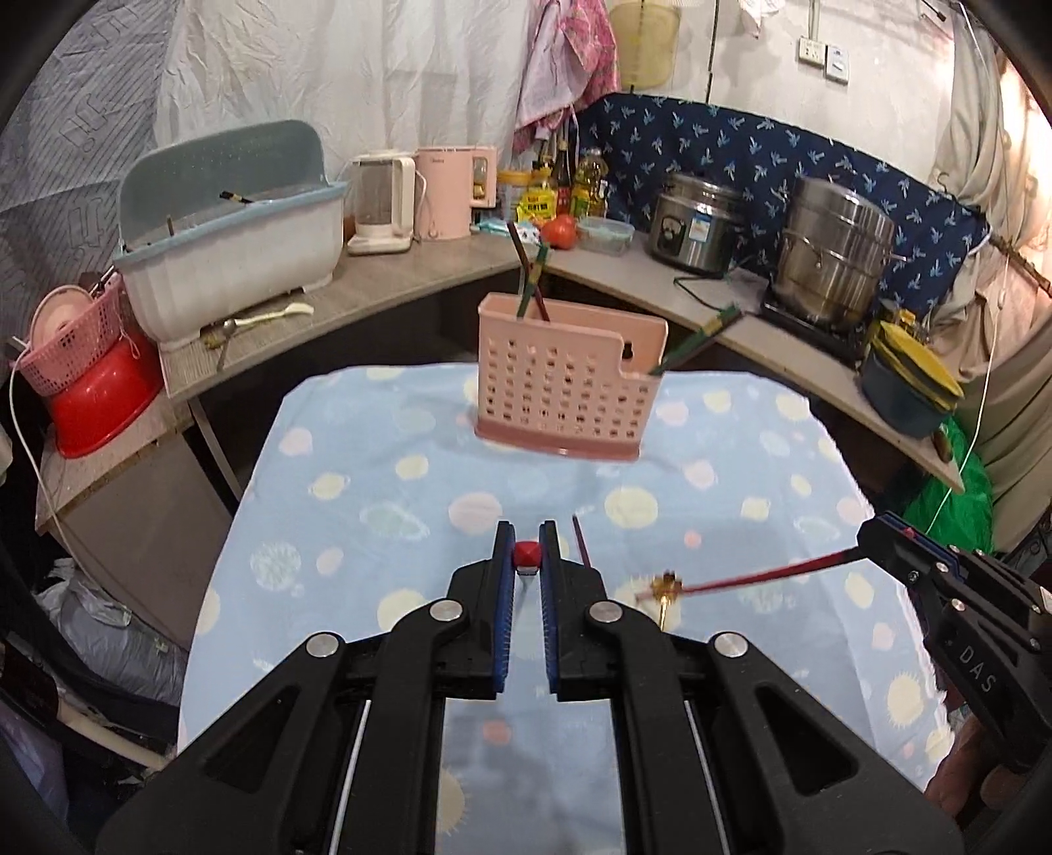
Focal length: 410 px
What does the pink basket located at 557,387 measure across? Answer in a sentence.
The pink basket located at 557,387 measures 179mm across.
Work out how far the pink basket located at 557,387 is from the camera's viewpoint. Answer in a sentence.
The pink basket located at 557,387 lies at roughly 395mm from the camera.
